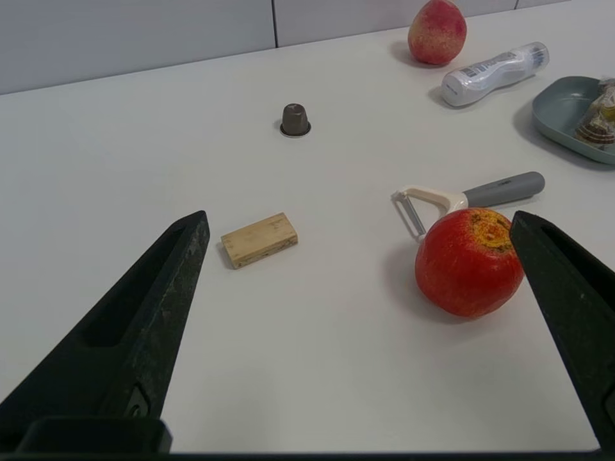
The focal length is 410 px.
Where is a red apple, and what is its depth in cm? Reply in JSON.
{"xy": [469, 273], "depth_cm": 27.9}
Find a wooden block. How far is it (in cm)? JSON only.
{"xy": [264, 237], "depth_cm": 35.4}
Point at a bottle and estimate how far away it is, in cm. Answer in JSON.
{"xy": [469, 82], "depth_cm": 47.3}
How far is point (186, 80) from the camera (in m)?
0.541
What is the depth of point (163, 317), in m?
0.086
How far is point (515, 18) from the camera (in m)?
0.652
